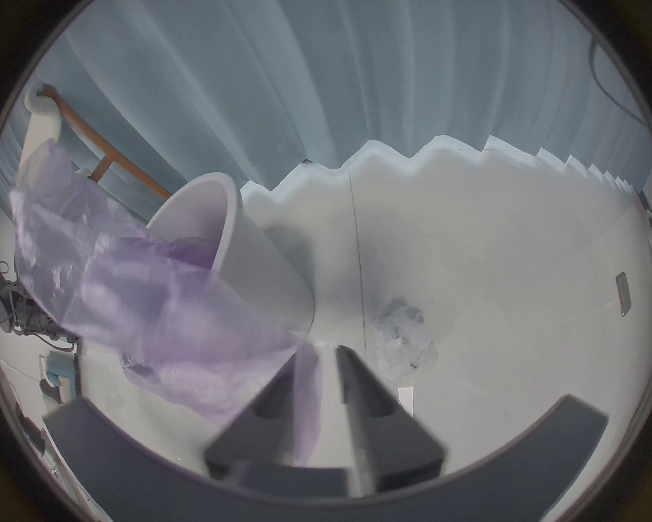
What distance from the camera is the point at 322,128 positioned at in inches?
12.82

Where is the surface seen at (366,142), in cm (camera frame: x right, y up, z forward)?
(11.6, 33.3, 43.0)

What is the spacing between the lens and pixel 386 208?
0.346 m

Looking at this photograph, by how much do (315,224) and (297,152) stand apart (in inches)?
8.20

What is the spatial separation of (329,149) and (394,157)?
16.7 centimetres

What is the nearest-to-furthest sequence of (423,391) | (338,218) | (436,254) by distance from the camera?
(423,391), (436,254), (338,218)

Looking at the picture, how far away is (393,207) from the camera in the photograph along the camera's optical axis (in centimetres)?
34.0

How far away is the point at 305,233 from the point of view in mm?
392

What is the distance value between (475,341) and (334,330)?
0.226m

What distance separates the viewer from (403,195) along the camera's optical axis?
34.1 cm

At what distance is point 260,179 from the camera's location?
40.4 centimetres

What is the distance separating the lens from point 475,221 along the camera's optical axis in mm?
267

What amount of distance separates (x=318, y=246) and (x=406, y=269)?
0.588ft

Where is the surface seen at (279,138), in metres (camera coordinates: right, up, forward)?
(-0.109, 0.291, 0.356)

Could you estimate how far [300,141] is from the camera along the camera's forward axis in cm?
39.5

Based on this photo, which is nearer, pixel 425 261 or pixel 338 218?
pixel 425 261

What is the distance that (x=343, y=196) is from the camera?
1.300ft

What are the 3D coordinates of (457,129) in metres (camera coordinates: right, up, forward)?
(0.346, 0.345, 0.321)

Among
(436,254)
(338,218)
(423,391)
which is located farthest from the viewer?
(338,218)

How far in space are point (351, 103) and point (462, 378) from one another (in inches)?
21.90

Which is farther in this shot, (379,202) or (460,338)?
(379,202)

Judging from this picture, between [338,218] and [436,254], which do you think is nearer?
[436,254]

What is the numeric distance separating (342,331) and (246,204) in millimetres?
477
